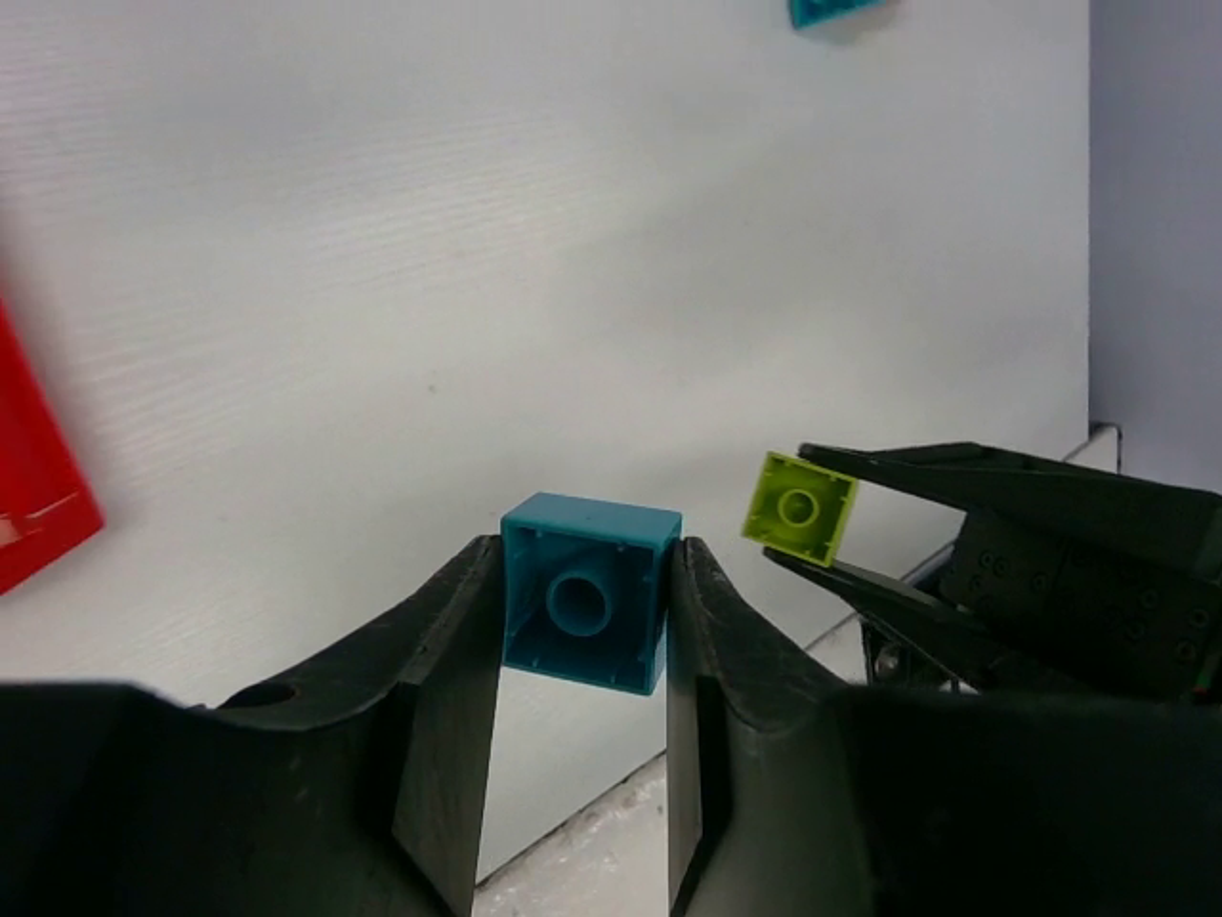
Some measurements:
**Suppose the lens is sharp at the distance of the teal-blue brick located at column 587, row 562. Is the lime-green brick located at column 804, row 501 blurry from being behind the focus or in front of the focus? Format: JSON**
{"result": "behind the focus"}

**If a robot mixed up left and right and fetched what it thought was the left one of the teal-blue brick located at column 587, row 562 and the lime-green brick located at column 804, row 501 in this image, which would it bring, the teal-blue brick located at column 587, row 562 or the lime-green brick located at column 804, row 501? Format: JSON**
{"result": "the lime-green brick"}

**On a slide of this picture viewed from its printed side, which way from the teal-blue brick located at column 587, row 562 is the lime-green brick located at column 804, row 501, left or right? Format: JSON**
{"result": "right"}

